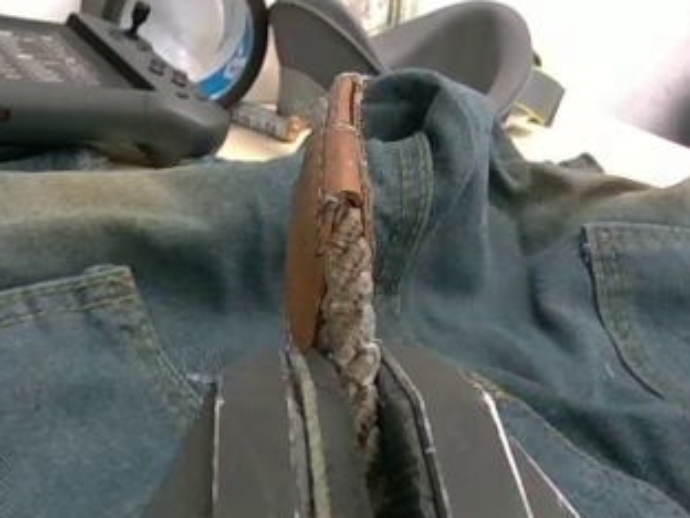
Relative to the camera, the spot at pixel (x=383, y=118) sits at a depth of 347 millimeters.
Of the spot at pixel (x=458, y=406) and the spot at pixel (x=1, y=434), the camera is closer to the spot at pixel (x=458, y=406).
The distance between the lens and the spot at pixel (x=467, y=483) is 66 millimeters.
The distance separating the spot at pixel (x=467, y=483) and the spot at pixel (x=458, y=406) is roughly 10 millimeters.
